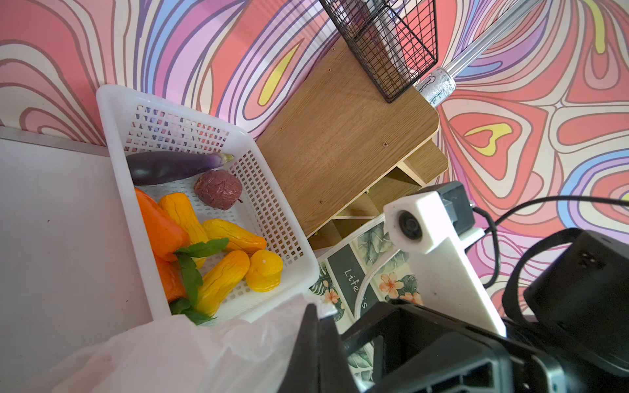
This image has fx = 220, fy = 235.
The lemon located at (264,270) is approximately 5.6 cm in width.
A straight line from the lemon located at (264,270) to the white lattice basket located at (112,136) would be 26.3 cm long.
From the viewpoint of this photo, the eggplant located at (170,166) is 36.9 cm away.
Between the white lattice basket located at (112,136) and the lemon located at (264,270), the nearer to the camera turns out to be the white lattice basket.
